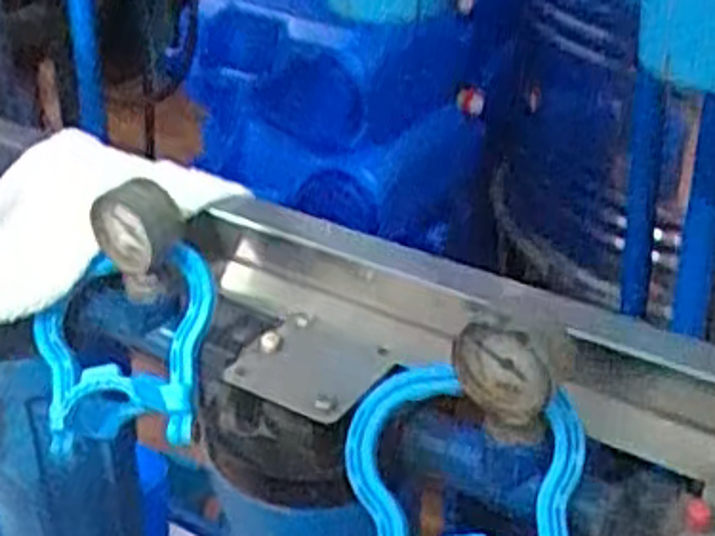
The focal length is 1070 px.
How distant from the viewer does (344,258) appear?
0.656 metres

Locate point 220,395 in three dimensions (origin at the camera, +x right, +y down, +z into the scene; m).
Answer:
(-0.079, 0.074, 0.615)

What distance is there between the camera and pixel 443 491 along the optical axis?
571 mm

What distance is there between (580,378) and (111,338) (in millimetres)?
298

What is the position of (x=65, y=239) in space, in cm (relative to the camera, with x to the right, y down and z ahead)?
(-18.3, -1.8, 66.6)

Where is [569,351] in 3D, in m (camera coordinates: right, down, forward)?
(0.112, 0.044, 0.570)

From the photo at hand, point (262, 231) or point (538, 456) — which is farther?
point (262, 231)

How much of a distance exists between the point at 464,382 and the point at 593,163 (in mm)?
1250

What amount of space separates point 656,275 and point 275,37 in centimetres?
66.3

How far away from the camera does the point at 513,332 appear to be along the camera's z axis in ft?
1.606

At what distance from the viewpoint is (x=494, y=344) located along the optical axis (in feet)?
1.641

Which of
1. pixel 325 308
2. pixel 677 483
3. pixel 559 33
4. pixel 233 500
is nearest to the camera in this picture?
pixel 677 483

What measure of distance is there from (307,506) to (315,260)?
0.167 m

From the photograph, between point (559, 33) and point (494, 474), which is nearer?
point (494, 474)

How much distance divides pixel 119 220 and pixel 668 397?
1.059 ft

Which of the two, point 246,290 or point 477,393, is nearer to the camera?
point 477,393

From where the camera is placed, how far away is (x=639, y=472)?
532 mm

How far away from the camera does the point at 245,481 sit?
586 mm

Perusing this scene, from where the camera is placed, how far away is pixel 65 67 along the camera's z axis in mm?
1091

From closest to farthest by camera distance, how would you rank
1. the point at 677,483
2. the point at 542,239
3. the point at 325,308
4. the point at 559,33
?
the point at 677,483 → the point at 325,308 → the point at 559,33 → the point at 542,239

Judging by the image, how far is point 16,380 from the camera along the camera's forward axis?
27.59 inches

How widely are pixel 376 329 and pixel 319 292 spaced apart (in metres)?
0.051

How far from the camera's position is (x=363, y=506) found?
1.798 ft
